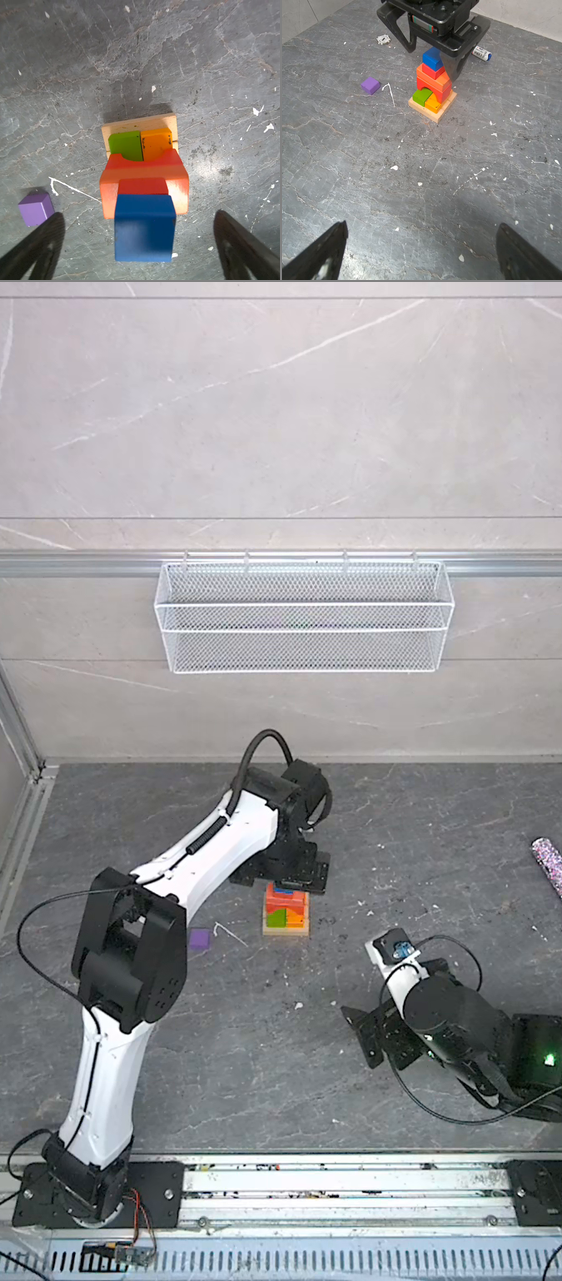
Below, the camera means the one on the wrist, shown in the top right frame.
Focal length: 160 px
Query: Is the marker pen @ (482,53) nearer the camera than the red-orange arch @ (443,96), or is it the reverse?
Result: red-orange arch
Query: How far from the camera would you say the poker chip @ (383,39) is in millimetres? Digits only.
Result: 437
Query: Report the depth value at pixel (470,117). Answer in millimetres. Digits only.
Result: 322
Query: What depth would a depth sensor at the camera report for the blue cube @ (431,61) in millimetres? Digits only.
Result: 247
Query: Please tell me the depth of the purple cube @ (370,84) as seen from the camera. Answer in millimetres. Digits only.
Result: 345
Query: I want to know how far pixel (541,114) is from the camera. Answer in millimetres. Digits only.
Result: 324
Query: Estimate, in the real 3D scene, the distance from the red-orange arch @ (443,96) to the poker chip @ (383,39). Answer in millimetres. Digits only.
Result: 280
